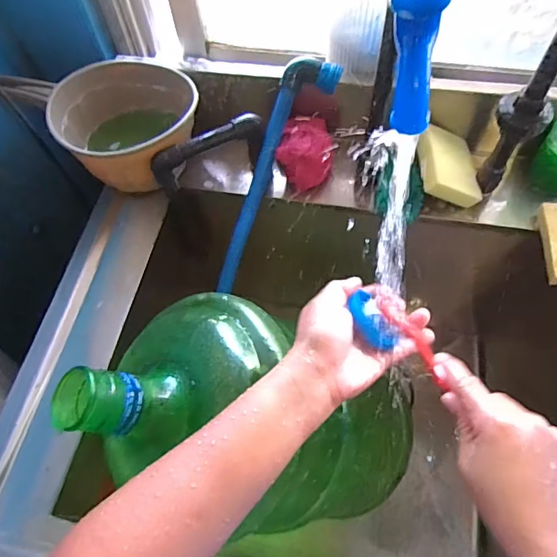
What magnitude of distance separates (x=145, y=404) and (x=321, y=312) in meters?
0.188

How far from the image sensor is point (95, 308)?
0.592 m

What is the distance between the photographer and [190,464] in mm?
321

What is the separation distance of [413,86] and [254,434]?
0.244 m

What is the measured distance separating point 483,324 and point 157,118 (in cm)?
65.0

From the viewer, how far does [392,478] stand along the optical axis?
2.097ft

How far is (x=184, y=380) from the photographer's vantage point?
1.481 ft

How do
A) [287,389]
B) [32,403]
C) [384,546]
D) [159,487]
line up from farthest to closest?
[384,546] > [32,403] > [287,389] > [159,487]

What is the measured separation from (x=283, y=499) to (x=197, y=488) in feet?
0.535

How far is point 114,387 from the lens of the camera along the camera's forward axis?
399 mm

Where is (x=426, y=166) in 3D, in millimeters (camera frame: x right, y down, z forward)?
(181, -138, 579)

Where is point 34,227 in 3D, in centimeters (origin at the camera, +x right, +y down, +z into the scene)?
(-40.7, -8.6, 77.2)

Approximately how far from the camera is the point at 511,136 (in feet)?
1.686

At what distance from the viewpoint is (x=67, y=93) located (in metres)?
0.605

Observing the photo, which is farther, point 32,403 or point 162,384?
point 32,403

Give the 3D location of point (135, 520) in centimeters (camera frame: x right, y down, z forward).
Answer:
(-9.1, 15.3, 29.8)

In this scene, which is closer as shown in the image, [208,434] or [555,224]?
[208,434]

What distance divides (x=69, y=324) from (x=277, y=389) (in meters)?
0.345

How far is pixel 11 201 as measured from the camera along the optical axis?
28.19 inches

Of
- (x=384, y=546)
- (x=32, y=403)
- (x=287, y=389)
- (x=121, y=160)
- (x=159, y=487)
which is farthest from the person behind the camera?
(x=384, y=546)

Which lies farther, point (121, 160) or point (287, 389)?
point (121, 160)

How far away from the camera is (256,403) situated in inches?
13.48

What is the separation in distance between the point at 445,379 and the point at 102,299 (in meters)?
0.422
